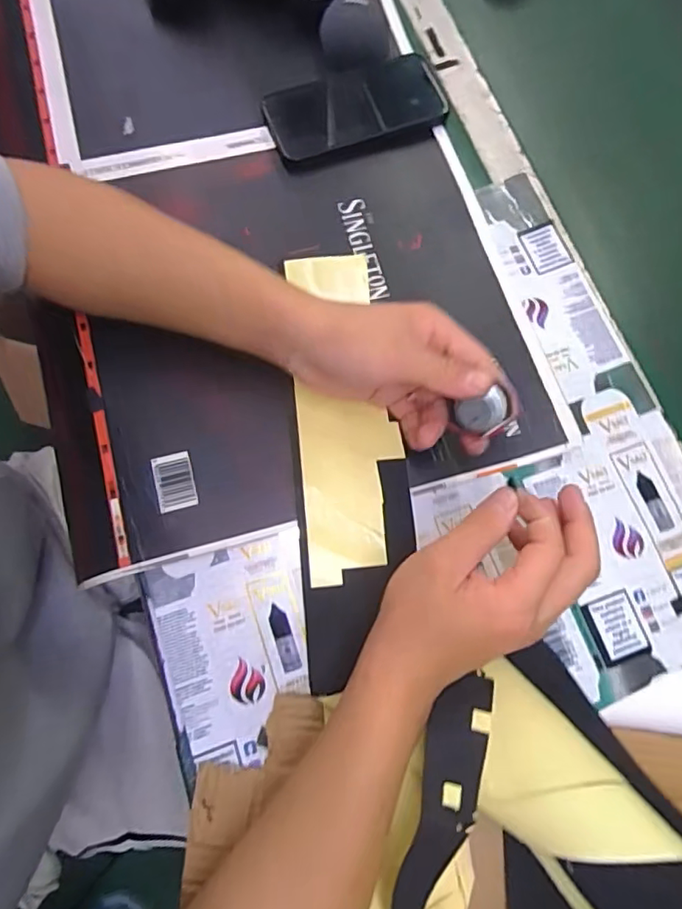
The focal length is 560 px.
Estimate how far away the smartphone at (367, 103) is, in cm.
46.6
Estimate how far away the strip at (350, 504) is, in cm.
38.0
